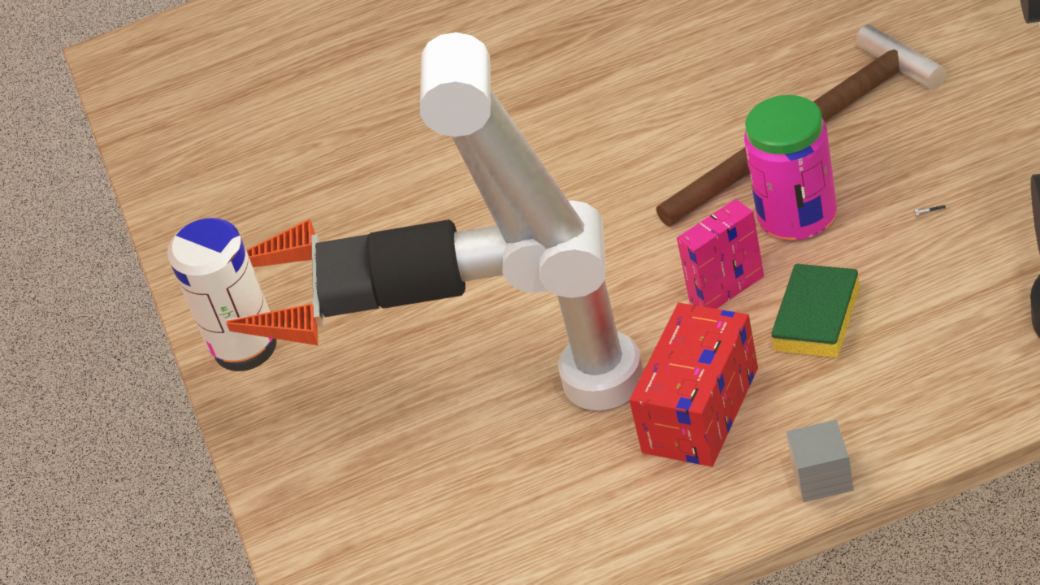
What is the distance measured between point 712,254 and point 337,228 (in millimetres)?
448

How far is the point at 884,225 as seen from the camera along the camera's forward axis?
2.212m

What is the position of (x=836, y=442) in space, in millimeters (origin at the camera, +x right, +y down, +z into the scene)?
(279, 132, 1965)

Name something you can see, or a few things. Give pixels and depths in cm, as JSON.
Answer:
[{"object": "sponge", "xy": [816, 310], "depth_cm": 211.3}, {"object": "block", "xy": [820, 461], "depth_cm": 195.4}]

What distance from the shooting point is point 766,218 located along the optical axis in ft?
7.252

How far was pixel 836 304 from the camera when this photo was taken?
6.934ft

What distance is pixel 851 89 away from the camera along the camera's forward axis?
2.332 metres

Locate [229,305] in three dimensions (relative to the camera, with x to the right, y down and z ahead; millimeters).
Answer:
(-261, 12, 2008)

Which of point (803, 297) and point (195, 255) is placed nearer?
point (195, 255)

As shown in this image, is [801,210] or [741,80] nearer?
[801,210]

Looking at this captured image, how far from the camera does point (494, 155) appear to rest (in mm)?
1903

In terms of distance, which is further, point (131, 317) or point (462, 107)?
point (131, 317)

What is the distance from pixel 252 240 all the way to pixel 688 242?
518mm

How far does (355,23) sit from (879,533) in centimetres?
99.1

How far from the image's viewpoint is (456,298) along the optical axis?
2.257 metres

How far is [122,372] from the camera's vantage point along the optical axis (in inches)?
137.07

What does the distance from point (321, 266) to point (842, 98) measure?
2.052 ft

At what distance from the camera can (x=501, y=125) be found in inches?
74.50
